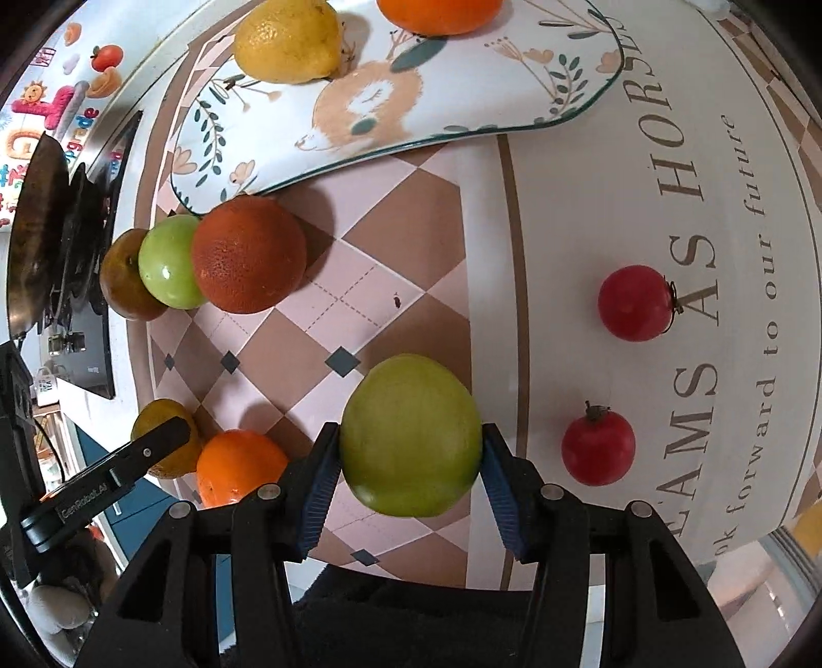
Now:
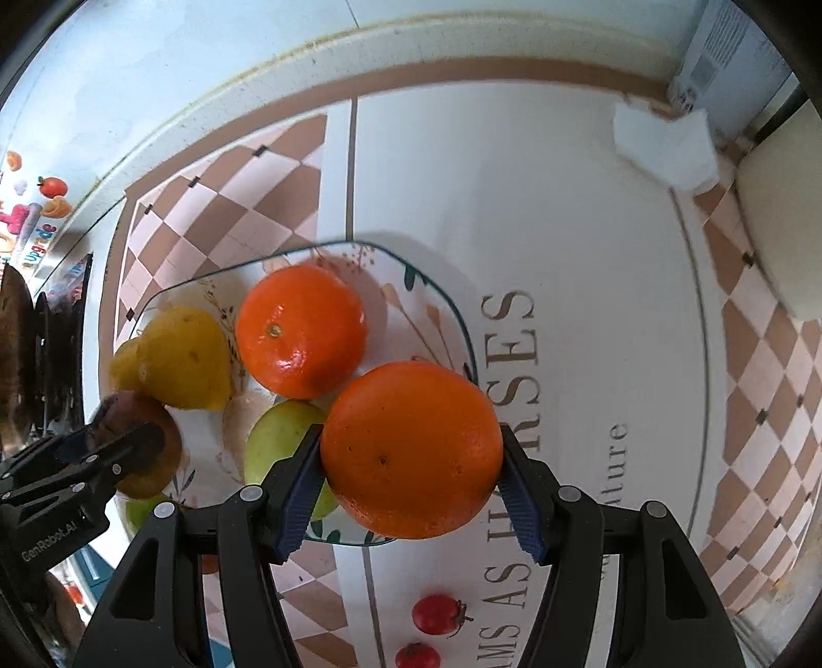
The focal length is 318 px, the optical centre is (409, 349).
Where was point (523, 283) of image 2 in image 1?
[611, 14]
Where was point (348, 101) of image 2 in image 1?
out of view
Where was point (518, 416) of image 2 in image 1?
[644, 79]
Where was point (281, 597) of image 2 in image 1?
[354, 366]
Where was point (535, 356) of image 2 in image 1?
[639, 48]
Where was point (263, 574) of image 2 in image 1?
on the gripper
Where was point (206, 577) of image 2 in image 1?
[229, 386]
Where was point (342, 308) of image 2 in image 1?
out of view
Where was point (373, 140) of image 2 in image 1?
out of view
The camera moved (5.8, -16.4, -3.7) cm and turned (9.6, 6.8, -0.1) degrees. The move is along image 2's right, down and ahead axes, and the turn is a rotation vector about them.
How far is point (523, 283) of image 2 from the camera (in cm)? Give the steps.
In image 1: (611, 14)
Lens distortion: too large to triangulate
Depth by eye ~ 16.3 cm
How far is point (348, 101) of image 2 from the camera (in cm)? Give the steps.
In image 1: out of view, so can't triangulate
Depth by eye ~ 19.3 cm
